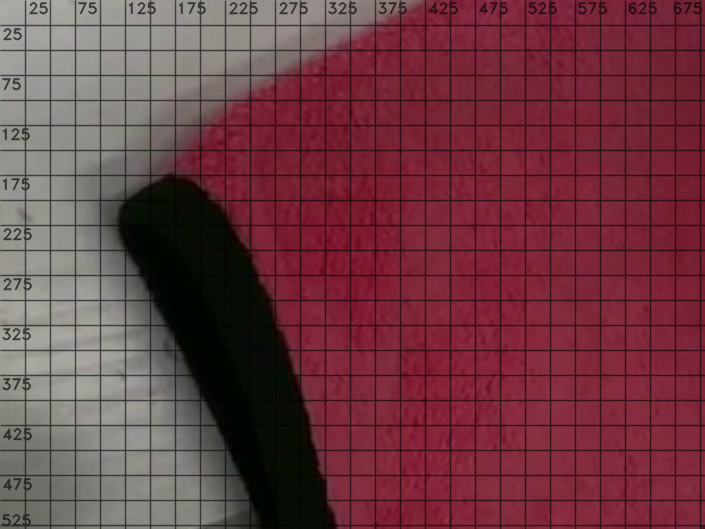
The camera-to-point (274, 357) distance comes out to 16.8 centimetres.
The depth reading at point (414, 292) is 18.7 centimetres.
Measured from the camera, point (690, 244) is 22.4 centimetres away.
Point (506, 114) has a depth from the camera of 19.5 centimetres.
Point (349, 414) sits 17.9 centimetres from the camera.
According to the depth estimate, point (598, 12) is 20.2 centimetres from the camera.
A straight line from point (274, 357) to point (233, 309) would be 1.1 centimetres long.
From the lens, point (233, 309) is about 16.3 centimetres away.
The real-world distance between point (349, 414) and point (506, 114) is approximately 6.1 centimetres.
